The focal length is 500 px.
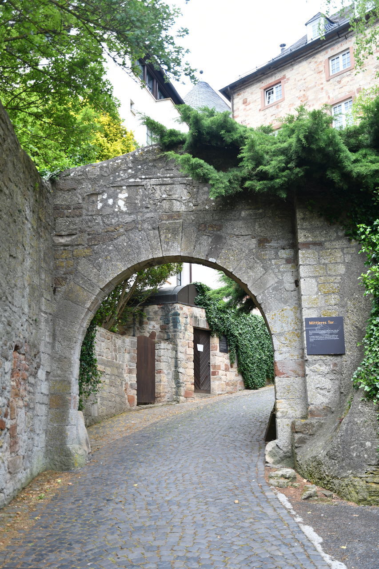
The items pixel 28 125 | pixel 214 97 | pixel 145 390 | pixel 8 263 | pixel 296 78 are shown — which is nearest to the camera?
pixel 8 263

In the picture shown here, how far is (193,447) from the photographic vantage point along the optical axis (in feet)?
20.7

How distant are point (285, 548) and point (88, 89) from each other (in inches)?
198

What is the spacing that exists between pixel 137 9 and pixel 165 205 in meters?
2.19

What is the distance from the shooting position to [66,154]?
8.60m

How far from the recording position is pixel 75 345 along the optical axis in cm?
593

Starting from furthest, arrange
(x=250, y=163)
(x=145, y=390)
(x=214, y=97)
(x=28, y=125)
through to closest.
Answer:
(x=214, y=97), (x=145, y=390), (x=28, y=125), (x=250, y=163)

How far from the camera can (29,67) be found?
5.61m

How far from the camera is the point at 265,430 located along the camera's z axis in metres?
7.12

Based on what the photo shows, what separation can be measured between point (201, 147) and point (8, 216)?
8.68 feet

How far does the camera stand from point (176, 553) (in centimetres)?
321

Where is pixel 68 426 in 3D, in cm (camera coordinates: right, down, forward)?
(-137, 160, 566)

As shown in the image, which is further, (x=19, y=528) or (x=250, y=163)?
(x=250, y=163)

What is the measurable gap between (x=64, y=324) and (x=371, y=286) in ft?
11.4

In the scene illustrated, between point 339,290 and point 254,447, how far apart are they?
2.20 m

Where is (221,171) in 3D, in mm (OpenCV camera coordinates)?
(377, -1328, 5898)

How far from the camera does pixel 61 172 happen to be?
640cm

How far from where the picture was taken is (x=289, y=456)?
5.31 meters

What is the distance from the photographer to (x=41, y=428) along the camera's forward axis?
5473 millimetres

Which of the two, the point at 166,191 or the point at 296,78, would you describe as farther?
the point at 296,78

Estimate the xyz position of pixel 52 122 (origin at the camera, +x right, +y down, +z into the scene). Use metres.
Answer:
(-1.68, -1.98, 6.12)

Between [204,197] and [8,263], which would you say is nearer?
[8,263]

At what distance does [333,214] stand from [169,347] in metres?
6.69
